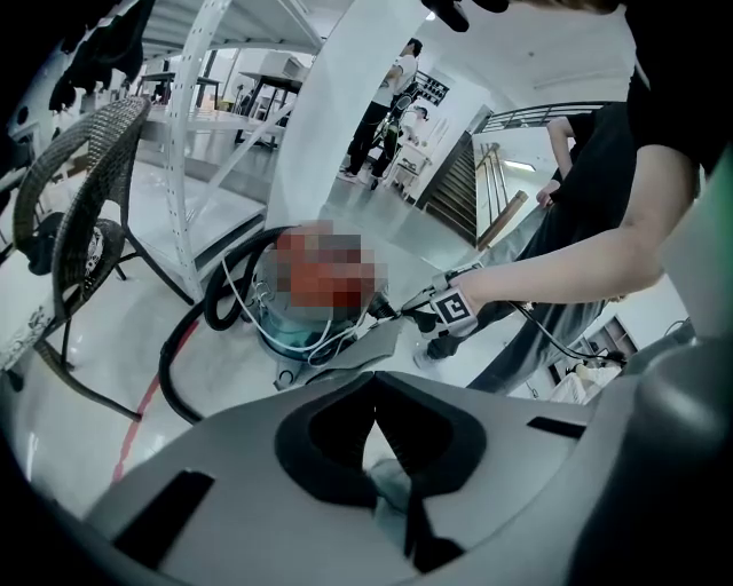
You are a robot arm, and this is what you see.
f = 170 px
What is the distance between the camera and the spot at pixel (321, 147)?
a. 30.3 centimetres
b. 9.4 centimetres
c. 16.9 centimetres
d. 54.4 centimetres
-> d
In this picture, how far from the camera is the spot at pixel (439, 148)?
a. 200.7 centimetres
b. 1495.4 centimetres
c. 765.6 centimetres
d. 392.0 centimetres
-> a
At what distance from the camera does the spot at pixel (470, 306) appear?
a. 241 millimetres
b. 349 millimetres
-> a
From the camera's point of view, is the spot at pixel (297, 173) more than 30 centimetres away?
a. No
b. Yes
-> b
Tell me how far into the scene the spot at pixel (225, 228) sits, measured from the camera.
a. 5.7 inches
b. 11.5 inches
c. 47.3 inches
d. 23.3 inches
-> d
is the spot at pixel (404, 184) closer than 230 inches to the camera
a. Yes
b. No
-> a
